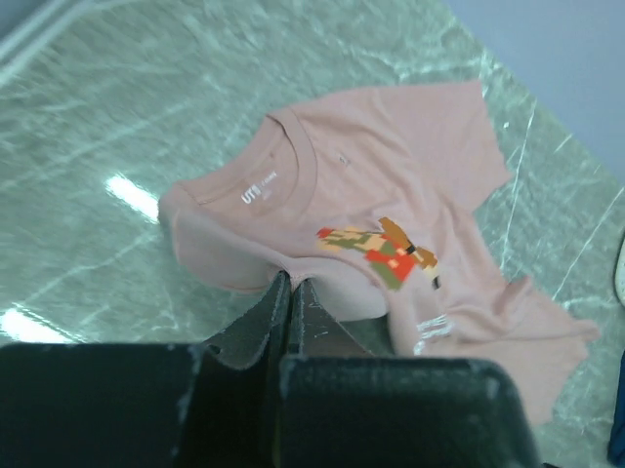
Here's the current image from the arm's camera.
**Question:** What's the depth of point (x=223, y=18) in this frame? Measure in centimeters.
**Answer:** It's 44.0 cm away.

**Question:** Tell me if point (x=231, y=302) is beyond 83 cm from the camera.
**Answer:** No

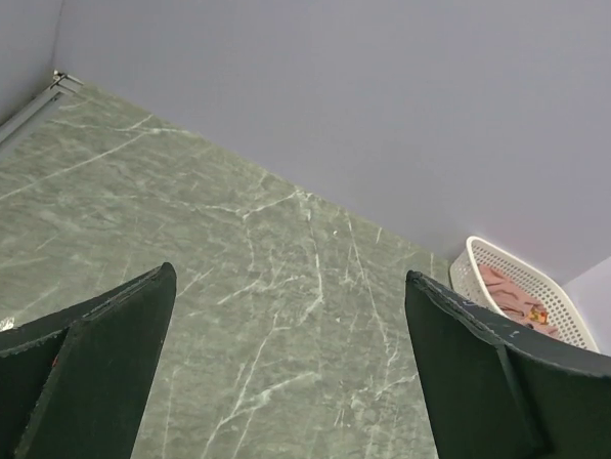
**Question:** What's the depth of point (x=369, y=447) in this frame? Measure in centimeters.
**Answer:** It's 50.5 cm away.

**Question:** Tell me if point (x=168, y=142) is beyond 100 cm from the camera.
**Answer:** No

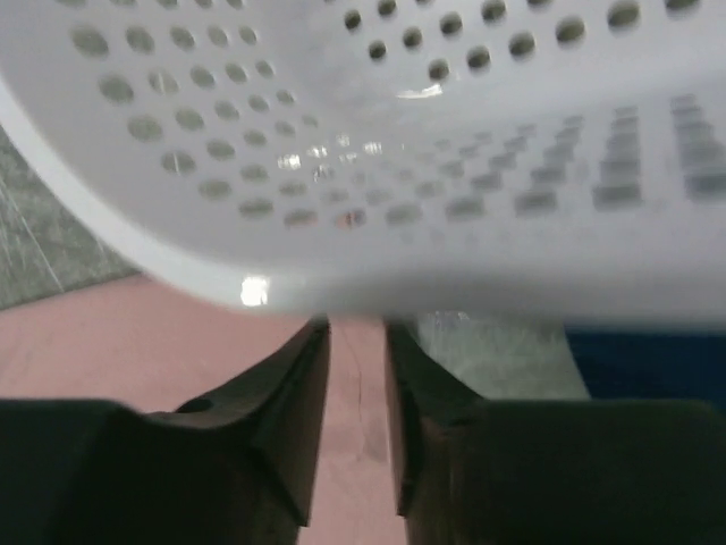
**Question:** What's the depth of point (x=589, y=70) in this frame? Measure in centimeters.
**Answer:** It's 11.1 cm away.

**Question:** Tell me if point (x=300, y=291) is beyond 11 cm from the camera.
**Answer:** No

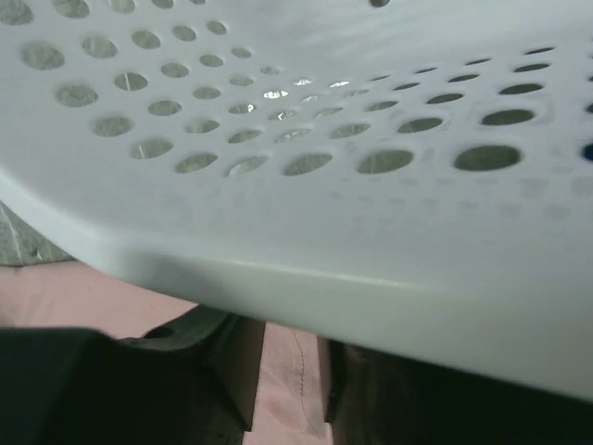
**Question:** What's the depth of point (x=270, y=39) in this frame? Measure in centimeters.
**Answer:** It's 10.8 cm away.

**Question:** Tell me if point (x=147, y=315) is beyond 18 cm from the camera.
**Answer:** Yes

